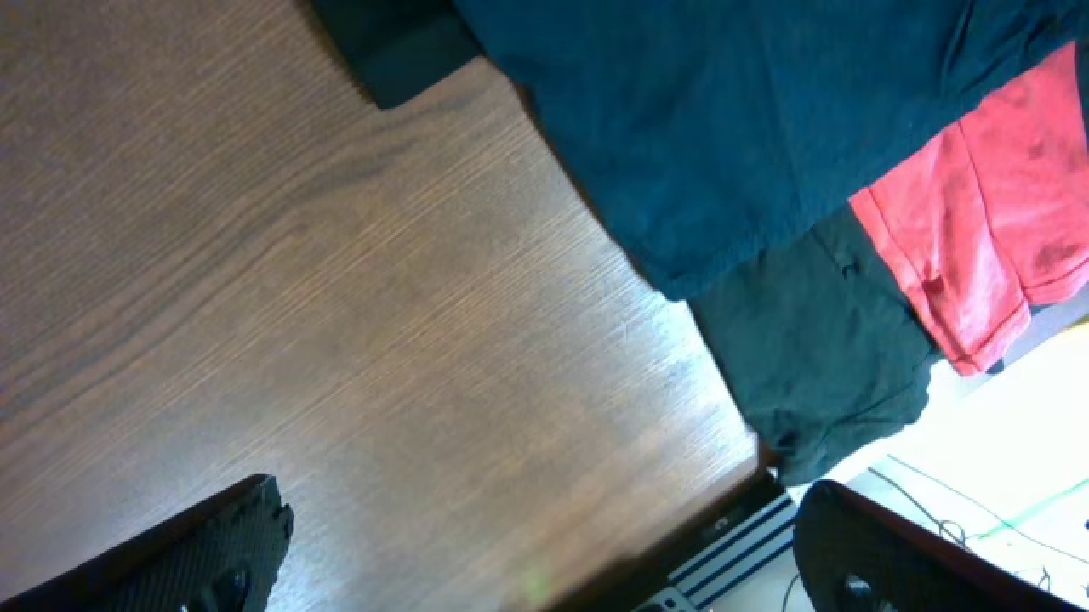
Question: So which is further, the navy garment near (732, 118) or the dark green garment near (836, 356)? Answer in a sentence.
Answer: Of the navy garment near (732, 118) and the dark green garment near (836, 356), the more distant from the viewpoint is the dark green garment.

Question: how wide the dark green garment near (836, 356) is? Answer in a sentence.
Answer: The physical width of the dark green garment near (836, 356) comes out to 0.120 m.

